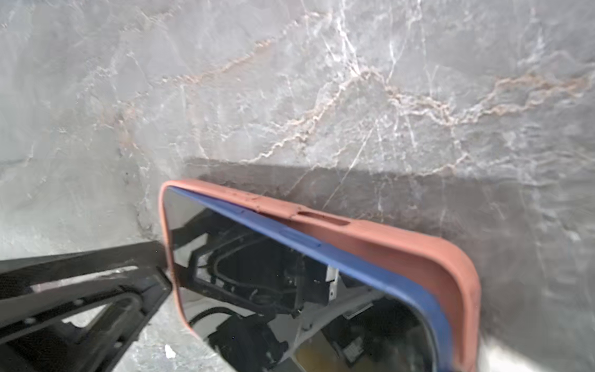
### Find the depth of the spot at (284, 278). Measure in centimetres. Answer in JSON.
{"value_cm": 12.2}

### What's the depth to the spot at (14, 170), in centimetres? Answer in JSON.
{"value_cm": 36.3}

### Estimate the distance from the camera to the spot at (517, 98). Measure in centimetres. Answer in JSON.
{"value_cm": 8.3}

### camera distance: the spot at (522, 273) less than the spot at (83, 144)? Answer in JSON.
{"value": true}

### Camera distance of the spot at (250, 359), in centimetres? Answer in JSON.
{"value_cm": 14.8}

